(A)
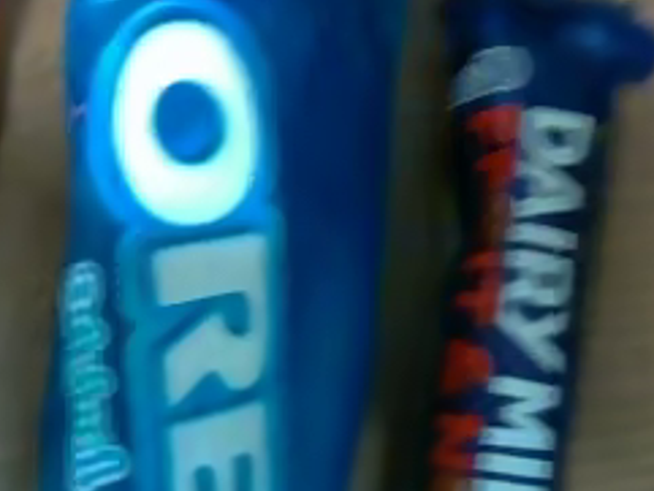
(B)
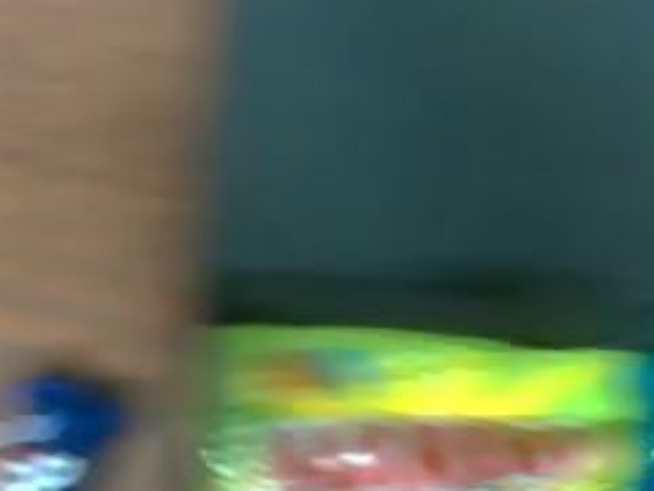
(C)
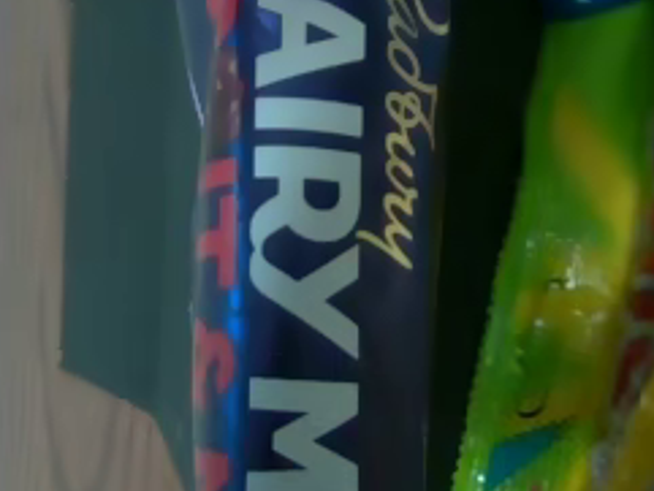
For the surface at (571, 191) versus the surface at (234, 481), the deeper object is the surface at (571, 191).
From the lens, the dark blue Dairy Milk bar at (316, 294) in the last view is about 0.072 m away.
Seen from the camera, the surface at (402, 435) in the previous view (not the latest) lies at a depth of 0.256 m.
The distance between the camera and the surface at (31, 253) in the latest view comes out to 0.409 m.
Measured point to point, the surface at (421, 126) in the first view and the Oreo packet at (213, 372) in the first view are 0.068 m apart.
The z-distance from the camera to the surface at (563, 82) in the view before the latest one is 0.337 m.
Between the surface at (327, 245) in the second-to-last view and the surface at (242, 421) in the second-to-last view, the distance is 0.058 m.
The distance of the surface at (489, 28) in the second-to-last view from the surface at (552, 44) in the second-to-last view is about 0.025 m.
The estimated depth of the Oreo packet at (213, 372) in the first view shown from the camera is 0.117 m.
